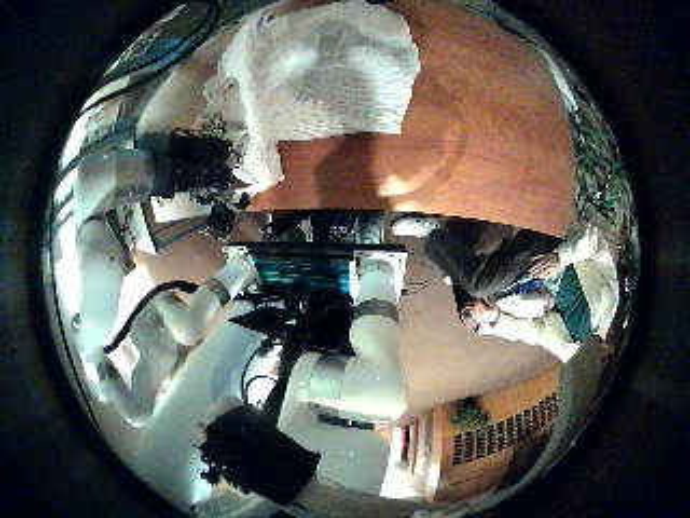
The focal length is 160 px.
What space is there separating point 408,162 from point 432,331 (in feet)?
5.701

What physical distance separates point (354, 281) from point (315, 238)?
472 mm

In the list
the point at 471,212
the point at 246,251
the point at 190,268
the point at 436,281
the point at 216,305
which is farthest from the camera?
the point at 190,268

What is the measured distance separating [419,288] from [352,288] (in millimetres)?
997

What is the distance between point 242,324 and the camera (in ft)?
1.361

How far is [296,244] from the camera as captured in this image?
460 millimetres

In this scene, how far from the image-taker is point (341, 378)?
180 mm

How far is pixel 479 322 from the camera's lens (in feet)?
1.785

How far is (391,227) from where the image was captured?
1.025 metres

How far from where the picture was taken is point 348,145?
25.2 centimetres

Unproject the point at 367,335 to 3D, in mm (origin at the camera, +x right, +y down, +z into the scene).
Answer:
(45, 129, 242)

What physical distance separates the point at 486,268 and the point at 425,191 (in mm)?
522

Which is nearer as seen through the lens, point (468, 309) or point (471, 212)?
point (471, 212)

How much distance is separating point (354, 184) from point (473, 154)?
0.228m

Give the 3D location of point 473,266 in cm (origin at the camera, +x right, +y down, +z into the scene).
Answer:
(54.9, 4.7, 54.7)

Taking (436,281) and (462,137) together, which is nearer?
(462,137)

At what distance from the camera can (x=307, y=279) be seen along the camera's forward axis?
1.602 ft

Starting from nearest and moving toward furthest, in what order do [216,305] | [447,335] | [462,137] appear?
[462,137] → [216,305] → [447,335]

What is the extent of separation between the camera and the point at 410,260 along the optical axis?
112.3 cm

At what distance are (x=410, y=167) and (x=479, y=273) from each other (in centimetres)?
56.0

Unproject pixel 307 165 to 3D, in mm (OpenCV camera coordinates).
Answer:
(-61, -172, 284)

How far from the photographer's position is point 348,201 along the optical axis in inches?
11.86

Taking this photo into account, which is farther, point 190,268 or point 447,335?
point 190,268
